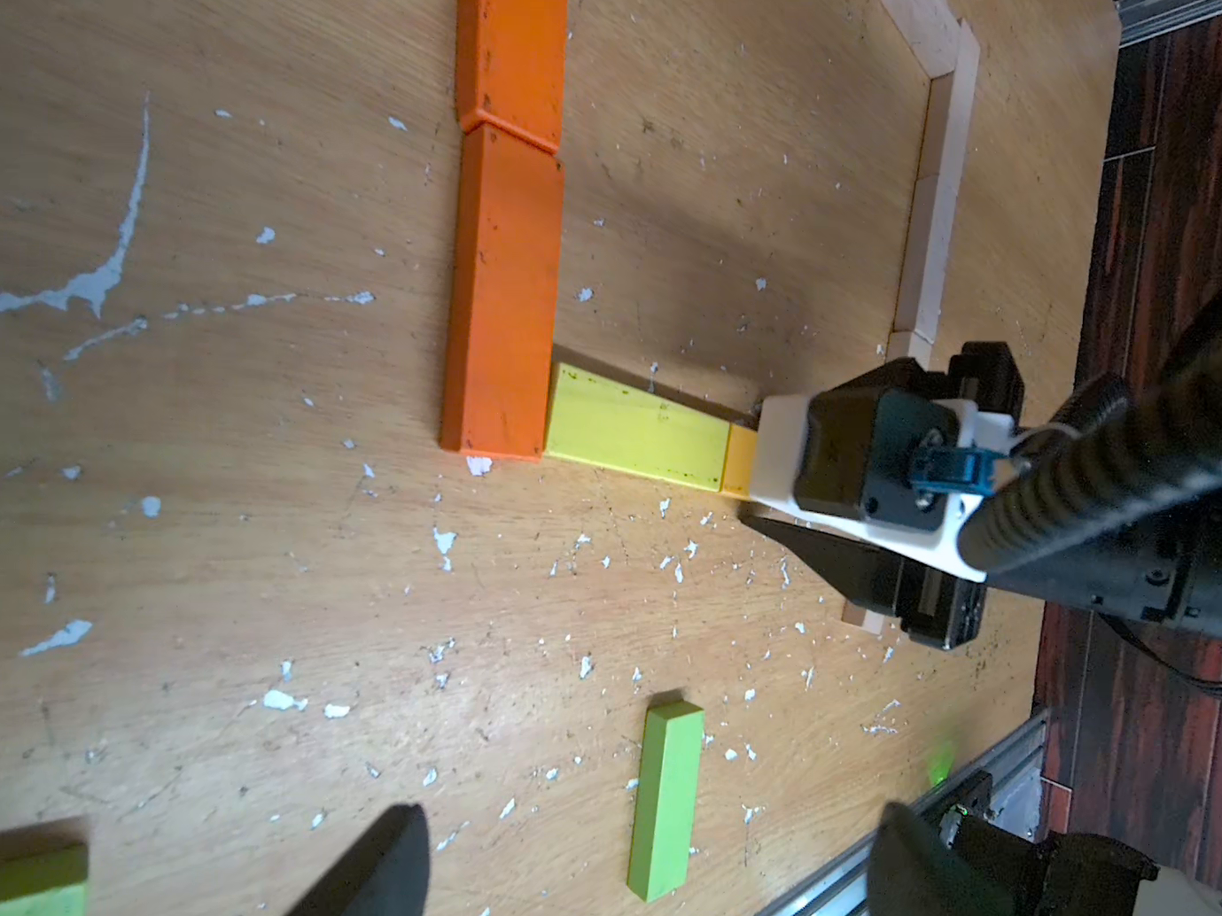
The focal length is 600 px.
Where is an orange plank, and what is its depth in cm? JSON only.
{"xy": [511, 178], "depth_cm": 18.0}
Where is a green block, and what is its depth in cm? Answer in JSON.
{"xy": [671, 721], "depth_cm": 25.6}
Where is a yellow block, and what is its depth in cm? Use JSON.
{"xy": [624, 430], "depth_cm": 22.1}
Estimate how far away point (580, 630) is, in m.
0.23
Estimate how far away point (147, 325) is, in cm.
13.7
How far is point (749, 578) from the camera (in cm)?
30.2
